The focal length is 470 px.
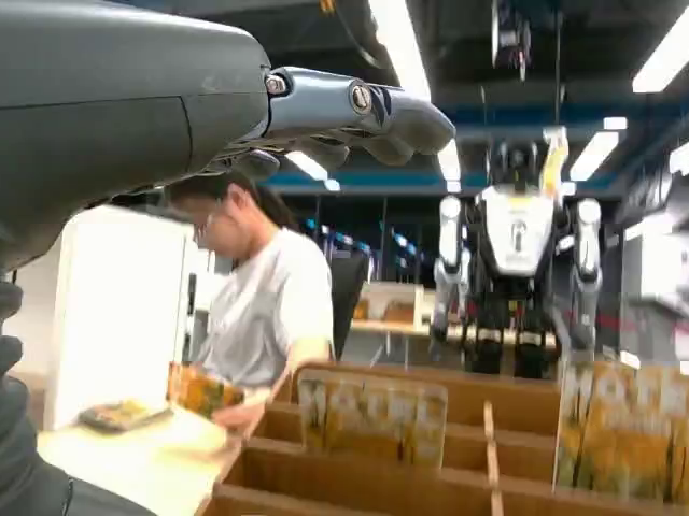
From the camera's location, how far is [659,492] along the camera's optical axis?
17.2 centimetres

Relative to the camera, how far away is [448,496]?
16.6 cm

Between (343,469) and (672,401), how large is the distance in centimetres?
12.3

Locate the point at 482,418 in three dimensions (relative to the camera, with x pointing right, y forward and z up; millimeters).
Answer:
(63, 214, -74)

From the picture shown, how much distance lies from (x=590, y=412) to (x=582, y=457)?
0.057ft

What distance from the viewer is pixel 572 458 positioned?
17.8 centimetres

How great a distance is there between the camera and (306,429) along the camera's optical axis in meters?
0.179

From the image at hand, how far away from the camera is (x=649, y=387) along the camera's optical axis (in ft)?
0.571

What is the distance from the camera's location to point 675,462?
17.1 cm

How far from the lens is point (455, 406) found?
0.715ft

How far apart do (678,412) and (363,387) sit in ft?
0.377

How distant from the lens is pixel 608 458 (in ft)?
0.575

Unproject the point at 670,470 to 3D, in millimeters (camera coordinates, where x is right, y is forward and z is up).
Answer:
(118, 172, -77)

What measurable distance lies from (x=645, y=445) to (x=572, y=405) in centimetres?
2.8

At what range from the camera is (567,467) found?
0.178 meters

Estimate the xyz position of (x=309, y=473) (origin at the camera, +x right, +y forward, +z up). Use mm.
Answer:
(-14, 179, -84)
